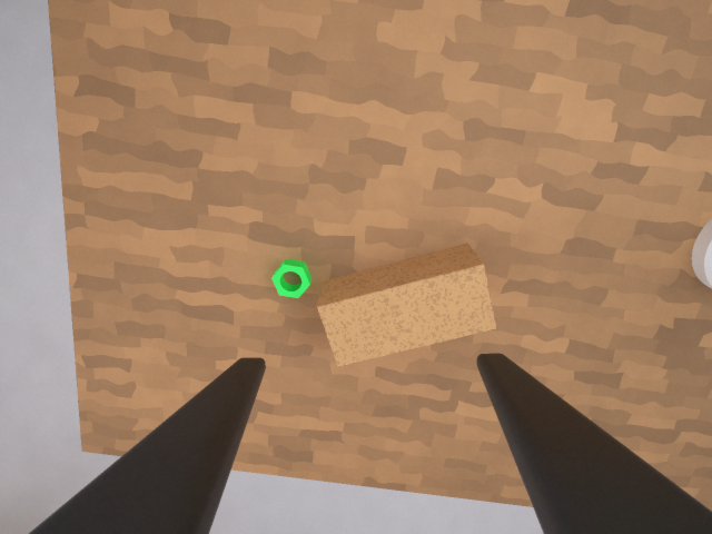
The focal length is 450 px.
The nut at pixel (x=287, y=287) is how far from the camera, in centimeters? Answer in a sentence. Measured from the camera, the nut at pixel (x=287, y=287) is 44.1 centimeters away.
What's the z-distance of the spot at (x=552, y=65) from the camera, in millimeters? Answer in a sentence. The distance between the lens and the spot at (x=552, y=65) is 380 millimeters.
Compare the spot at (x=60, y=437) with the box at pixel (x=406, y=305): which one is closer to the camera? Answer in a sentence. Comparing the spot at (x=60, y=437) and the box at pixel (x=406, y=305), the smaller distance from the camera belongs to the box at pixel (x=406, y=305).
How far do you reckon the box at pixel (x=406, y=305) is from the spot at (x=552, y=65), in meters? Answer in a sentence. distance from the box at pixel (x=406, y=305) to the spot at (x=552, y=65) is roughly 0.236 meters
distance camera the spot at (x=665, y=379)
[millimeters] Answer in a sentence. The z-distance from the camera to the spot at (x=665, y=379) is 483 millimeters.
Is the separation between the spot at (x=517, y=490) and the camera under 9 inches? nope
